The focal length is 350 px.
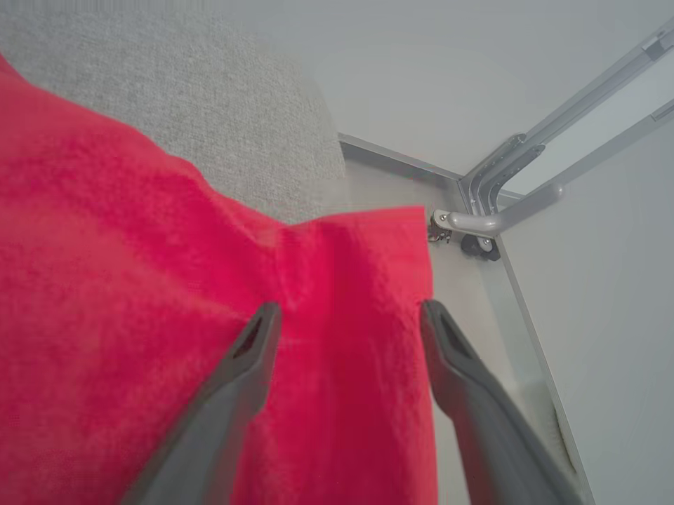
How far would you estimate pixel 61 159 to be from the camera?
0.325ft

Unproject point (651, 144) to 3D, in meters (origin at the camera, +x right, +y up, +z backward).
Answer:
(0.508, 0.175, -0.546)

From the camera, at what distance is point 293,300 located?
134mm

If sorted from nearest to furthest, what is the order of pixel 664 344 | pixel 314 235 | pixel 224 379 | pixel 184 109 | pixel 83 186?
pixel 224 379 → pixel 83 186 → pixel 314 235 → pixel 184 109 → pixel 664 344

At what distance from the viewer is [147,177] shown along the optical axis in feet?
0.37

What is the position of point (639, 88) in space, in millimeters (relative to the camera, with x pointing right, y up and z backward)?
(520, 283, -587)

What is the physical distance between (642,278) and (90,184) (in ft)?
2.23

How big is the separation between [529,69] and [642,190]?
0.894ft

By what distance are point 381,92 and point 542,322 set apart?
512 millimetres

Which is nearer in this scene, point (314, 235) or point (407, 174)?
point (314, 235)

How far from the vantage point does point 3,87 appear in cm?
10.0

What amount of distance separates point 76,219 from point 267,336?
0.06 meters

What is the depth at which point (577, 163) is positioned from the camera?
656 millimetres

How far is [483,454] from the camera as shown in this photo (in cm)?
6.1

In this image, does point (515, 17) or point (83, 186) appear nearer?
point (83, 186)

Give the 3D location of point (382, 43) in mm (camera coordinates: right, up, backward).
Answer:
(69, 314, -543)

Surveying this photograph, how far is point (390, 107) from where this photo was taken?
2.121 ft

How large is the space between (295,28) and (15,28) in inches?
16.77

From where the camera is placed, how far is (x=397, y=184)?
81.3cm

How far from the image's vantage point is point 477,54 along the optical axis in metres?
0.57

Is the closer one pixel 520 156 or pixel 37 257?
pixel 37 257

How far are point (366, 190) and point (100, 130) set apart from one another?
668 millimetres

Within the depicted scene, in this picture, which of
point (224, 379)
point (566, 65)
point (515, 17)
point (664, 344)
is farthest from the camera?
point (566, 65)
